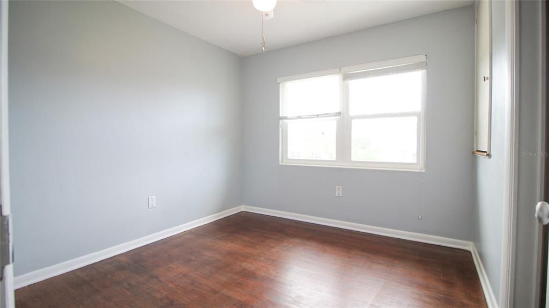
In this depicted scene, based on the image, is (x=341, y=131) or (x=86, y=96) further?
(x=341, y=131)

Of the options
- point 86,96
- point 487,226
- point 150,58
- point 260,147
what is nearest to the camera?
point 487,226

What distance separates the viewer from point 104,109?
7.74ft

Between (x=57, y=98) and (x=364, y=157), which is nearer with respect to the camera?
(x=57, y=98)

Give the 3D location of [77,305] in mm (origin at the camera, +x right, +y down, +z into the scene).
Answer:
(-1299, 999, 1672)

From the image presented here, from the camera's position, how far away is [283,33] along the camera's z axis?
10.3 ft

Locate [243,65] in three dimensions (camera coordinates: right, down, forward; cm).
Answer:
(-49, -141, 404)

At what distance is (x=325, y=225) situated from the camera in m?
3.31

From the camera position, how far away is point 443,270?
212cm

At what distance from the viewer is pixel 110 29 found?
2.38 metres

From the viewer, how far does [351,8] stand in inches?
101

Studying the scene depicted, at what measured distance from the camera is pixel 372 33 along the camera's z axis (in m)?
2.97

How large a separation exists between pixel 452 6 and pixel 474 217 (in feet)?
6.77

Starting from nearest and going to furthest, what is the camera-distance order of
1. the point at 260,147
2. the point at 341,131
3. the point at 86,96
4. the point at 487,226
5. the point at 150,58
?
the point at 487,226
the point at 86,96
the point at 150,58
the point at 341,131
the point at 260,147

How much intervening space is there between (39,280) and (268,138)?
9.23 ft

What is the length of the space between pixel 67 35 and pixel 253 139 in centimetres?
245

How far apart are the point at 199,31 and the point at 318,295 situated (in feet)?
10.1

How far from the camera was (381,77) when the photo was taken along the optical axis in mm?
2961

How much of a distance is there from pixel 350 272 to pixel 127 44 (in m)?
2.97

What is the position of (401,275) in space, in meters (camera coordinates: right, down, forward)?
(1.03, 0.98, 2.05)

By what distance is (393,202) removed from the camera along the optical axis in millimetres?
2904

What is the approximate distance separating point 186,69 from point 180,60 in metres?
0.12
